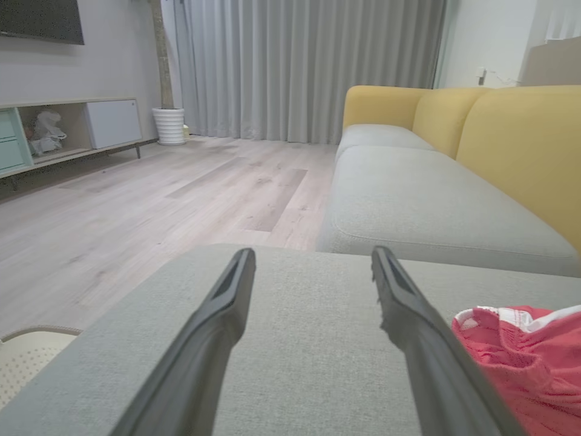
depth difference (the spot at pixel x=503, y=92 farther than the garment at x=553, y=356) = 37.1 inches
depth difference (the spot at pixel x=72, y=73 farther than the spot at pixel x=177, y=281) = 76.9 inches
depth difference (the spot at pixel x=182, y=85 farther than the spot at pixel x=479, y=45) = 70.7 inches
